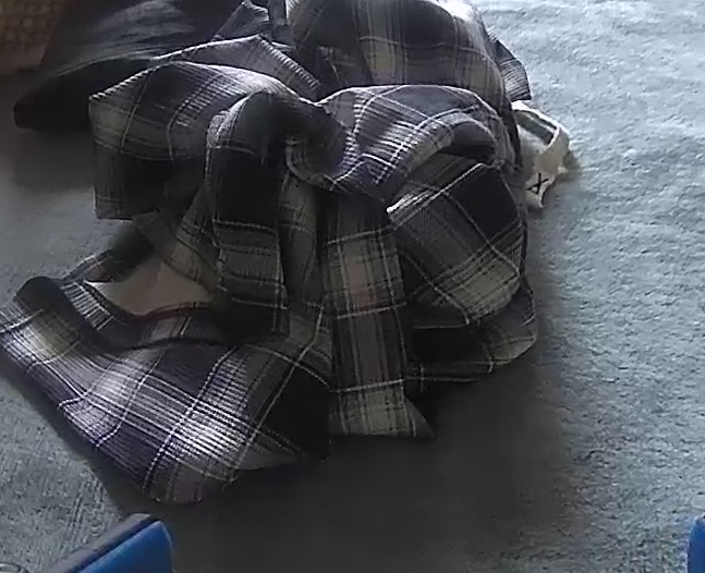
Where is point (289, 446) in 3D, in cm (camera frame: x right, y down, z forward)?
(-2.5, 6.1, 30.8)

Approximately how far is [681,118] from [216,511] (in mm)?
407

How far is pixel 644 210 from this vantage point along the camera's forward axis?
44.2cm

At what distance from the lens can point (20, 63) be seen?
56.9 centimetres

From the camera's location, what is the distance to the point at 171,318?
0.354m

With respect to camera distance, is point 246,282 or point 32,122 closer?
point 246,282

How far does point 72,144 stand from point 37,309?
0.151 m

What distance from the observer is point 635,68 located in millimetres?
571

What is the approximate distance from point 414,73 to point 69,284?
0.667 ft

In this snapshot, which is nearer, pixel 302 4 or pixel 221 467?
pixel 221 467

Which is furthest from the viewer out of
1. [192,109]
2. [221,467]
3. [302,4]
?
[302,4]

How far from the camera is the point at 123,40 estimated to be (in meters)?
0.489

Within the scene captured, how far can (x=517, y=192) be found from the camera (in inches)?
14.86

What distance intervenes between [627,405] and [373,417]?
115 mm

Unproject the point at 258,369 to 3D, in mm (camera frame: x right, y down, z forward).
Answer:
(-37, 33, 317)

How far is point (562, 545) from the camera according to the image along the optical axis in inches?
11.58

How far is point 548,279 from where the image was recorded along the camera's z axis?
400 millimetres

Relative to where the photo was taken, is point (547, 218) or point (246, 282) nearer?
point (246, 282)

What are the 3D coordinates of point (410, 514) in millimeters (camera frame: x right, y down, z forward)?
(22, 89, 307)

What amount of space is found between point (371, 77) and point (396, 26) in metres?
0.035

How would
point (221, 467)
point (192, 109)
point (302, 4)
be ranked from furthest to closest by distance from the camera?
point (302, 4) > point (192, 109) > point (221, 467)

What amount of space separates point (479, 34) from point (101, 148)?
214 mm

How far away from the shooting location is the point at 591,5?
655 mm
